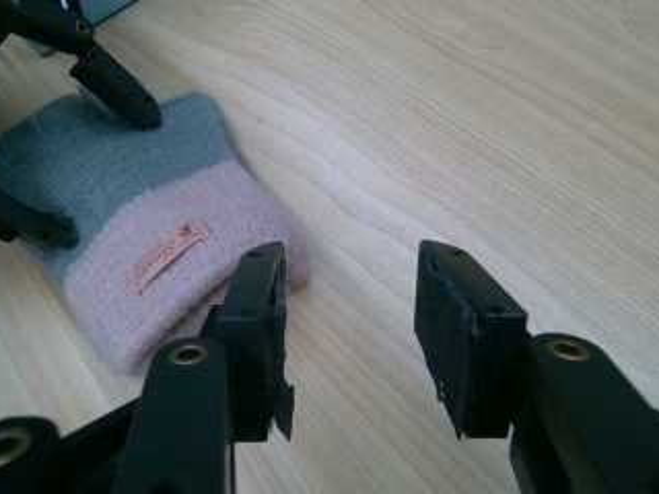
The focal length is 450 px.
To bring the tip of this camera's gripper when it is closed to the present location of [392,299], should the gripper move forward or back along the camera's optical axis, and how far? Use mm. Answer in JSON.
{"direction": "forward", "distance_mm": 68}

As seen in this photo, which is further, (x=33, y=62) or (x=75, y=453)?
(x=33, y=62)

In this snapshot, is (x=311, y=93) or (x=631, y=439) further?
(x=311, y=93)

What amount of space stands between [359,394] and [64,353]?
0.390 feet

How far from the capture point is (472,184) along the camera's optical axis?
203 mm

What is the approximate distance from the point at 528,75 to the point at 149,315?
8.38 inches

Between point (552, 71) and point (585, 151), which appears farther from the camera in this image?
point (552, 71)

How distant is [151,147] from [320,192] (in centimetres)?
8.1

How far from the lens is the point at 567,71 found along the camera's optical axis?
229 mm

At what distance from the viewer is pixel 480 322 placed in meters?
0.072

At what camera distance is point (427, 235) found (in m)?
0.192

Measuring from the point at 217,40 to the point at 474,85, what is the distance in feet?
0.474

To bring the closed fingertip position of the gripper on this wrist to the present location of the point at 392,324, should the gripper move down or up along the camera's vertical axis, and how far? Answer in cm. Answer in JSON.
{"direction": "down", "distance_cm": 2.4}

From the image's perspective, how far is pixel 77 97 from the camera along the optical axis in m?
0.218

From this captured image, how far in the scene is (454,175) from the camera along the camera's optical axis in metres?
0.205

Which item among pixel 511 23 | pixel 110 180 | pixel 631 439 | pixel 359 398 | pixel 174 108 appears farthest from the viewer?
pixel 511 23

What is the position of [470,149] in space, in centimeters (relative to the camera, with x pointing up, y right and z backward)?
(4.6, 6.6, -21.1)

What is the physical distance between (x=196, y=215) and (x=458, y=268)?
0.125m

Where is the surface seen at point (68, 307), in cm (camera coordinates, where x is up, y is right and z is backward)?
(-2.6, -11.0, -18.5)

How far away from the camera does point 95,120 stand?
0.692 ft

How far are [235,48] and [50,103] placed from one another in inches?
3.95

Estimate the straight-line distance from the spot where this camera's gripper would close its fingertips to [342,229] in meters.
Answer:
0.084

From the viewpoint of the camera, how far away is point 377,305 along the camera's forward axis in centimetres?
18.0

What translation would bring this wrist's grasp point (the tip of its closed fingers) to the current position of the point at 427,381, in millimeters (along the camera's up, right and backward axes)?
(-43, 31, -54)

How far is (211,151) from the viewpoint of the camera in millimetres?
206

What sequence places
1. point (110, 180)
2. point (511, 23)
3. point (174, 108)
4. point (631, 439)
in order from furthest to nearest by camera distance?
1. point (511, 23)
2. point (174, 108)
3. point (110, 180)
4. point (631, 439)

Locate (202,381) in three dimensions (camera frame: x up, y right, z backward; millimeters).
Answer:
(-19, -18, -63)
